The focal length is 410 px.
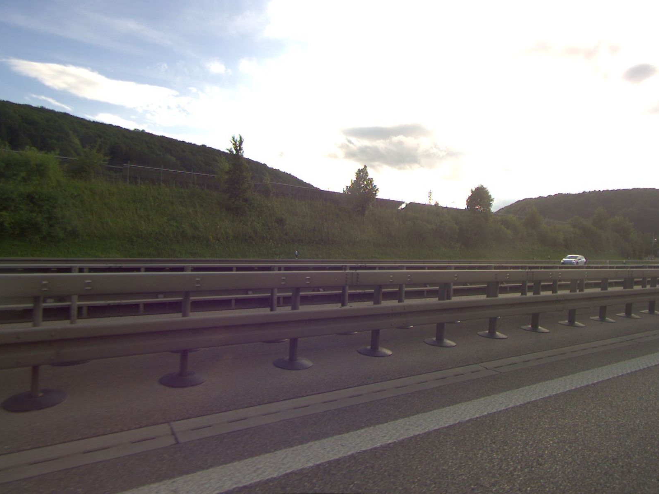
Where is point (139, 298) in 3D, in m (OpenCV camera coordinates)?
(-2.57, 0.66, 5.42)

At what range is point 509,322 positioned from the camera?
7987mm

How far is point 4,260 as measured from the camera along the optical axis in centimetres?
460

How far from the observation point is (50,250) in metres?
22.9

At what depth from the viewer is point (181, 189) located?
108 feet

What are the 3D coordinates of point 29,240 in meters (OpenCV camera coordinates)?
(-16.96, -0.36, 22.69)

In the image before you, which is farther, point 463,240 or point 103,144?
point 463,240

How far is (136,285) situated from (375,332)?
3956 mm

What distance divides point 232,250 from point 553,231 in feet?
201

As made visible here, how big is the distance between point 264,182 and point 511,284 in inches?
1247

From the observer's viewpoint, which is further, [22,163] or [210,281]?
[22,163]

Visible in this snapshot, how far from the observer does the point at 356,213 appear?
44575 millimetres

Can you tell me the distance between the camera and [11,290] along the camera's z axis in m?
3.40

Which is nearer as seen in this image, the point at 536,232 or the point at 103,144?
the point at 103,144

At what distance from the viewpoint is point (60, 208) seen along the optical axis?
23751mm

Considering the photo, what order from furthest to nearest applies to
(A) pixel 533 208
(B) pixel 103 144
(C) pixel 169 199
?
(A) pixel 533 208, (C) pixel 169 199, (B) pixel 103 144

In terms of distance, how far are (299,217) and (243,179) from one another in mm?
6073

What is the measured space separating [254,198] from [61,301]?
3266 centimetres

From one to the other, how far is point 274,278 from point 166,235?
25414 millimetres

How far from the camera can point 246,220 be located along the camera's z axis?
33.4 metres

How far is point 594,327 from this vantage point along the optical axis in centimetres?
799

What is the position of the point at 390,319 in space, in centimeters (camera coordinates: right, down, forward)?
(81, 93, 544)

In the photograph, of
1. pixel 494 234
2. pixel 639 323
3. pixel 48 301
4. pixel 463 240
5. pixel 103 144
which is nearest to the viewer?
pixel 48 301
